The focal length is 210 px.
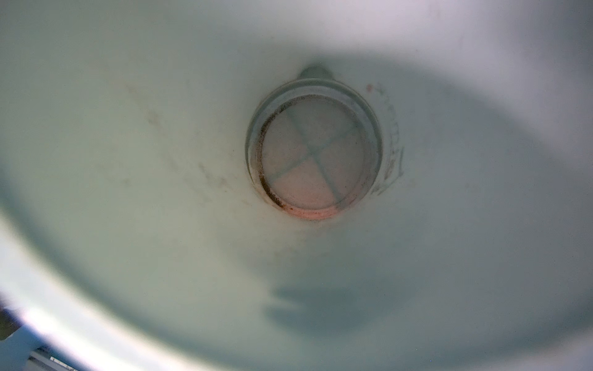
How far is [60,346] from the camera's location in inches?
3.45

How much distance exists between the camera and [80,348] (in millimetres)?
92

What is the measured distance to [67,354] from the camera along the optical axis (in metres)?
0.09

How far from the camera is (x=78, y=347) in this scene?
9.2 cm
